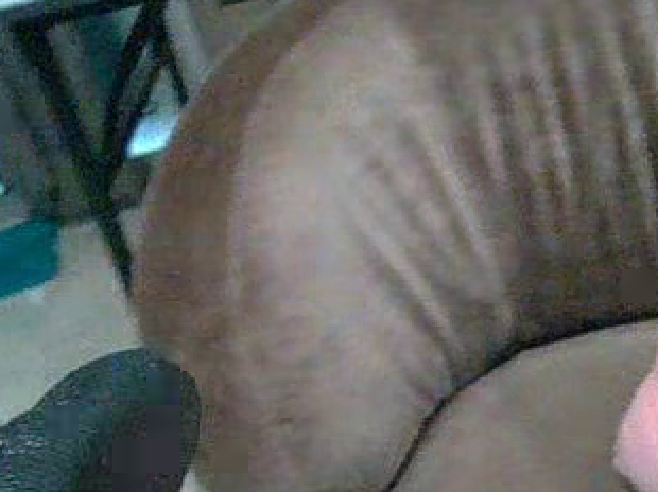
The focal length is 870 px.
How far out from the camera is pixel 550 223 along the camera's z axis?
28.91 inches

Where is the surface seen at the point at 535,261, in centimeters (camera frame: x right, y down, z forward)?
(18.2, 1.5, 74.5)

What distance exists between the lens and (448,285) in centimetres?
71.9

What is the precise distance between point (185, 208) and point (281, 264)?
79mm

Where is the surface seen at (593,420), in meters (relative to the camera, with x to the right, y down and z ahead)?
(0.211, 0.139, 0.662)

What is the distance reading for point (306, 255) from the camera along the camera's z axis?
2.032 feet

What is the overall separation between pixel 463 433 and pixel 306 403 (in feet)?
0.561

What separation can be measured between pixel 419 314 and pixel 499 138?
16.2 cm

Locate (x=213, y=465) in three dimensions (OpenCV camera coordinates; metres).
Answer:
(-0.080, 0.154, 0.598)

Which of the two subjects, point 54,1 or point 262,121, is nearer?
point 262,121

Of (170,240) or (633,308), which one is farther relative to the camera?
(633,308)

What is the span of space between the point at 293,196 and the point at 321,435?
0.566 ft

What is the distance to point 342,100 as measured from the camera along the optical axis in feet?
2.221

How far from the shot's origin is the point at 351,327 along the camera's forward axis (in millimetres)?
634

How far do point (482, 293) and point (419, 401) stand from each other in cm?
11.2

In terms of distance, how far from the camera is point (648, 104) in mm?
714

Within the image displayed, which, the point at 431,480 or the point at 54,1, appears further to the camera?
the point at 54,1

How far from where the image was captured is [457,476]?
65.8cm

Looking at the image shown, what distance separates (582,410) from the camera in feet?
2.232

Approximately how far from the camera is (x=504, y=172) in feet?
2.374

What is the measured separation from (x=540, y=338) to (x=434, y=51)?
274mm
